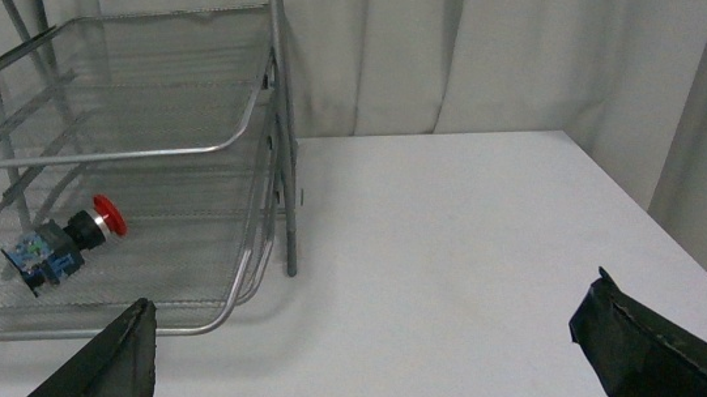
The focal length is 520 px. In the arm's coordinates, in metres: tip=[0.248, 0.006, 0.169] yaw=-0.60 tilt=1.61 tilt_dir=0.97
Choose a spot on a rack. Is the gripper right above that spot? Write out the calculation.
Rack: pixel (221, 315)
Spot straight below the gripper: below the picture
Offset right in the picture ≈ -0.065 m
Offset up in the picture ≈ 0.165 m
Picture right, in the arm's axes = (cos(yaw), sin(yaw)) = (cos(-0.60), sin(-0.60)) = (0.825, -0.565)
Picture up, in the arm's axes = (-sin(yaw), cos(yaw)) = (0.565, 0.825)
Move = offset right × picture right + offset up × picture up = -0.065 × (0.825, -0.565) + 0.165 × (0.565, 0.825) = (0.040, 0.173) m
Target = tip + move = (0.248, 0.006) + (0.040, 0.173) = (0.288, 0.179) m
Length of the move = √(0.040² + 0.173²) = 0.178 m
Lined up (within 0.02 m)? 0.178 ≥ 0.02, so no
